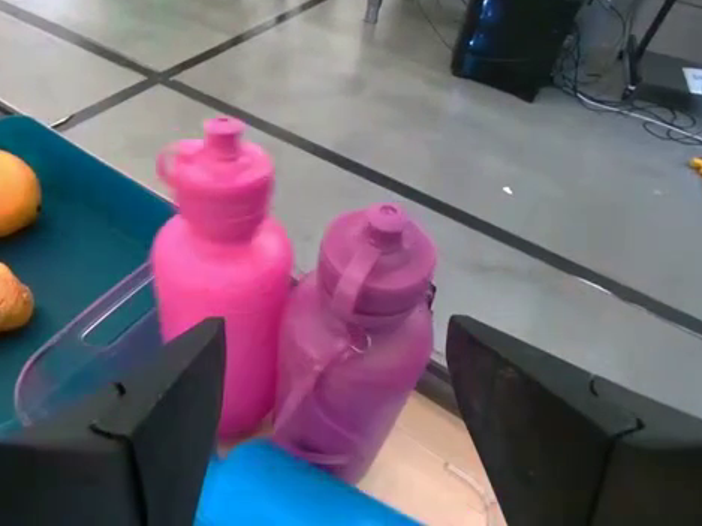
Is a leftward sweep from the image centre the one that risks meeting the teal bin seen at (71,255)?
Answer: Yes.
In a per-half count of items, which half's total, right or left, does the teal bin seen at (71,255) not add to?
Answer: Right.
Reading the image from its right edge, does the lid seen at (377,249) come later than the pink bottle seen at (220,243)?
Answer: No.
